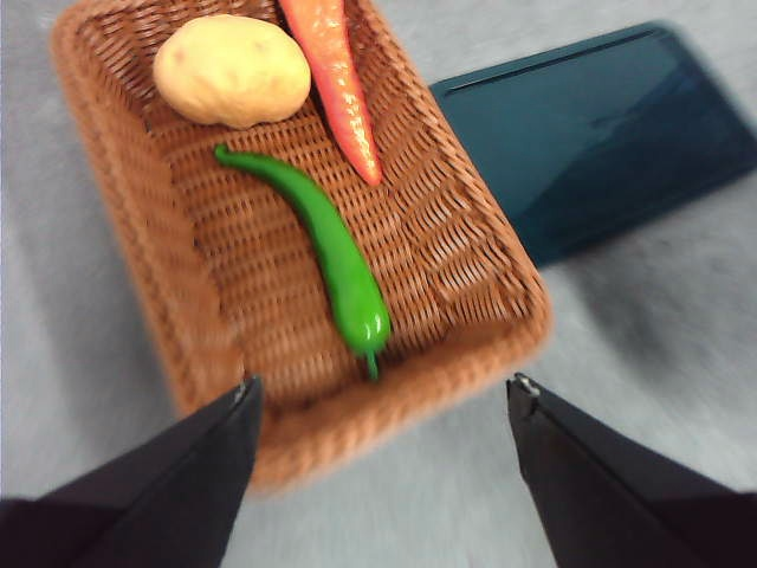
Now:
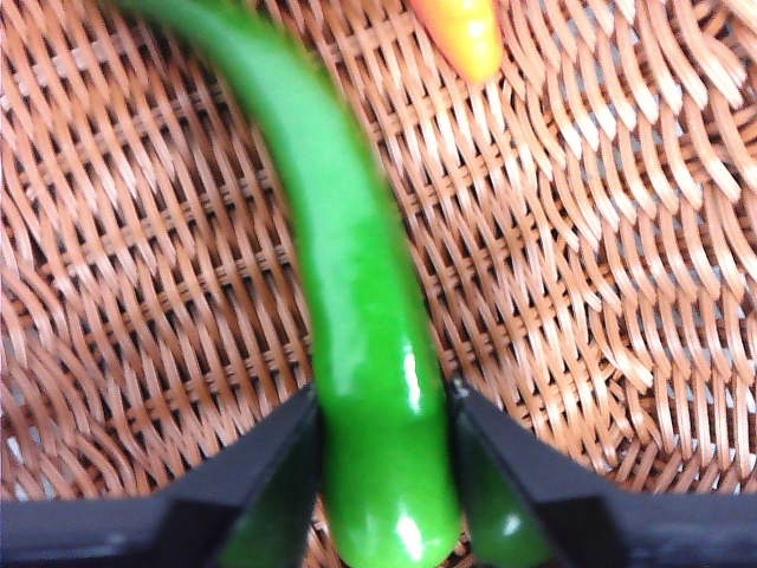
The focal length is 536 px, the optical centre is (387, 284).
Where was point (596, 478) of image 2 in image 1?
on the gripper
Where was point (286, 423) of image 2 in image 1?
on the gripper
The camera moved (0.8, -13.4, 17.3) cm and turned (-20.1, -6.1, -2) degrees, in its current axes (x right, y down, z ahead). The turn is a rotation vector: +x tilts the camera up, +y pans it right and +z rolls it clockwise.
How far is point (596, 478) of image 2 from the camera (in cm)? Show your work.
Same point in image 1: it moves with the camera, so can't triangulate
Depth ≈ 8.4 cm
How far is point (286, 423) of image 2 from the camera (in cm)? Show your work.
Same point in image 1: it moves with the camera, so can't triangulate
Depth ≈ 10.3 cm
